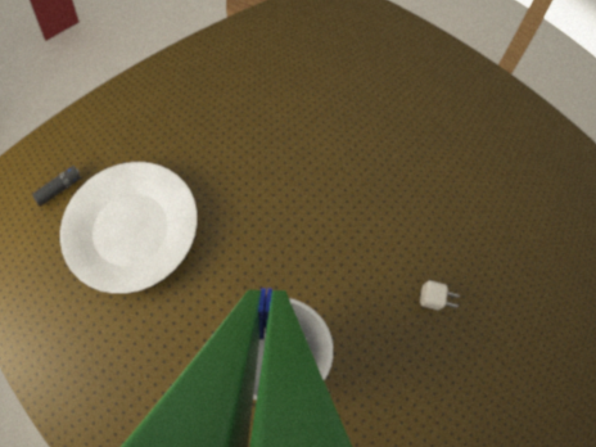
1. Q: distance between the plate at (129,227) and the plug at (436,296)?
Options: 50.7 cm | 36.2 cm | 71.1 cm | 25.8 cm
36.2 cm
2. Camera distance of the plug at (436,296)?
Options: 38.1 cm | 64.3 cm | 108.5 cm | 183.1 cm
38.1 cm
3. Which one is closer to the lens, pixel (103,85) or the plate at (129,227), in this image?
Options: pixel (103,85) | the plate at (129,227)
the plate at (129,227)
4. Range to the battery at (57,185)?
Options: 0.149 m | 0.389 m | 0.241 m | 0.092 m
0.389 m
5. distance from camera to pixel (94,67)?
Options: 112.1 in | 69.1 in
69.1 in
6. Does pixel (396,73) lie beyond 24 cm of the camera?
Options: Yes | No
Yes
